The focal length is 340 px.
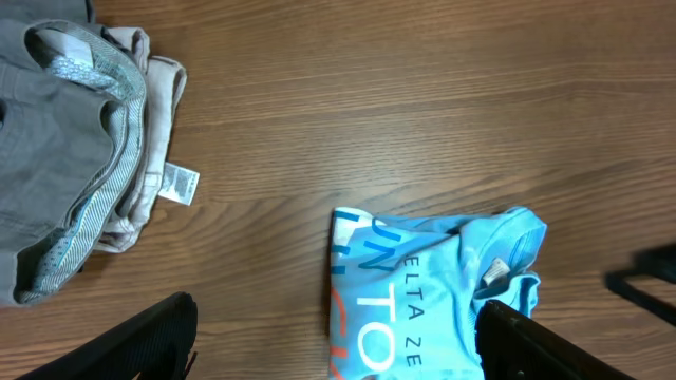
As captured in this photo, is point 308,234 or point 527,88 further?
point 527,88

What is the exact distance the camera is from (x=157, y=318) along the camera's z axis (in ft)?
0.252

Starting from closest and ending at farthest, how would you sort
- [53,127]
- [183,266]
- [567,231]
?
[53,127] < [183,266] < [567,231]

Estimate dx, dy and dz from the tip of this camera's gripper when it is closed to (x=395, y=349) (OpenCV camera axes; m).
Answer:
(0.048, 0.101, 0.193)

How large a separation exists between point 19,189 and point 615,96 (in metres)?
0.623

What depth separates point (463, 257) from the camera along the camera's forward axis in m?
0.318

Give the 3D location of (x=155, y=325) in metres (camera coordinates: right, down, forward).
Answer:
(-0.041, 0.030, 0.075)

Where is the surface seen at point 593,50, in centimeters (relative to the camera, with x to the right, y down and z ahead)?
(31.1, -17.2, 41.6)

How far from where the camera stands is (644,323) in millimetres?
379

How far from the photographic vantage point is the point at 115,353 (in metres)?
0.063

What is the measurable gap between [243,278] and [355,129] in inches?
7.97

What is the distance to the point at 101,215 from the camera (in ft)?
0.967

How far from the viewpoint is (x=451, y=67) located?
40.3 cm

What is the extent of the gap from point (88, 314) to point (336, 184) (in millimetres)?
289

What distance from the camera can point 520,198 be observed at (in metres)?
0.389

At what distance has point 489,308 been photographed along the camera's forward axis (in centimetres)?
9.0

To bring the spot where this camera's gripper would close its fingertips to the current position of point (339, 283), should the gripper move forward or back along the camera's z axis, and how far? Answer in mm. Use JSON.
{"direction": "forward", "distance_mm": 216}

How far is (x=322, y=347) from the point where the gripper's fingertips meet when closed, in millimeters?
294

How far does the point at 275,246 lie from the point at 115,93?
0.218 meters

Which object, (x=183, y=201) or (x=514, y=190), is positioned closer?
(x=183, y=201)

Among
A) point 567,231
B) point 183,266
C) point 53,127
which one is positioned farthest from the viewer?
point 567,231

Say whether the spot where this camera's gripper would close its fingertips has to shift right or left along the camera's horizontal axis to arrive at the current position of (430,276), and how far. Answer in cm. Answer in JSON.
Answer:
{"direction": "right", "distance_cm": 8.2}

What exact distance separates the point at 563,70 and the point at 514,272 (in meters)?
0.262

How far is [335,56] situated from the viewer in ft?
1.302

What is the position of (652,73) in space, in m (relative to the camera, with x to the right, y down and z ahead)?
(0.383, -0.144, 0.416)

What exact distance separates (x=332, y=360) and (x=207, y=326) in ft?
0.460
